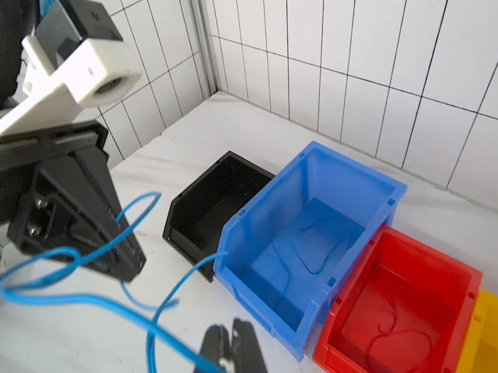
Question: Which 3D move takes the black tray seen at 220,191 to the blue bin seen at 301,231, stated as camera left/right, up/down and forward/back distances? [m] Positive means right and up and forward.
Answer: [+0.136, -0.057, -0.066]

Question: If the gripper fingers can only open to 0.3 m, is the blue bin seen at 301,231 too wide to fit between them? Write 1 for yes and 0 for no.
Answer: 0

